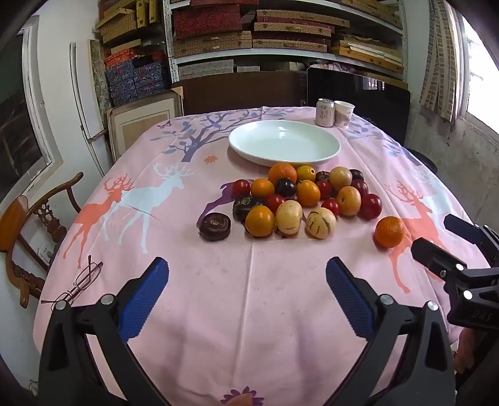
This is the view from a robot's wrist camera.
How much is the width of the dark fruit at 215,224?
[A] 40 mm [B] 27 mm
A
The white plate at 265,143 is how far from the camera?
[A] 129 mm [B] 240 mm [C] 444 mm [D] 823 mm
C
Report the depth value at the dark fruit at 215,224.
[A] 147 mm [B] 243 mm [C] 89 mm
B
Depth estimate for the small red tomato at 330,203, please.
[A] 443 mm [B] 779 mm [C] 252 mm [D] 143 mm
C
